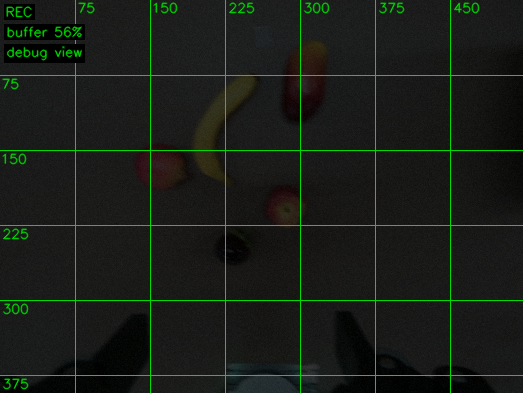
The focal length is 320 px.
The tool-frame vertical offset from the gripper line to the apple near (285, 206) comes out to 2.0 cm up.
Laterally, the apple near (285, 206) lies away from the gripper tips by 4.5 cm to the right.
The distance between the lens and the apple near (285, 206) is 51.9 cm.
